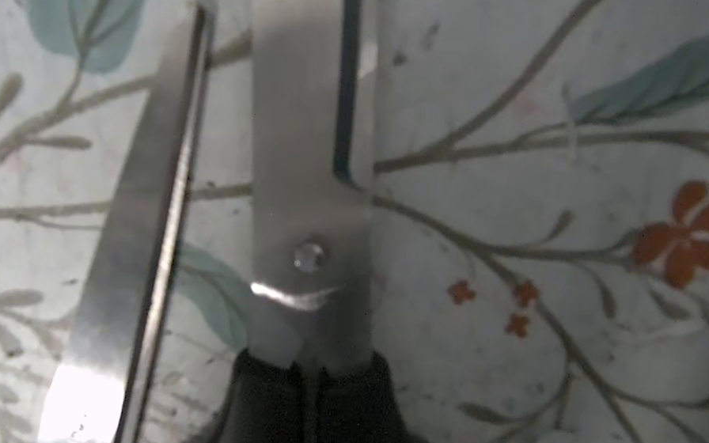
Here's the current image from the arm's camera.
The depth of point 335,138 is 75 millimeters.
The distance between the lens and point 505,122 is 79 millimeters.
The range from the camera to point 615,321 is 89 millimeters.
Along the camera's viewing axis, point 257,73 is 73 millimeters out.
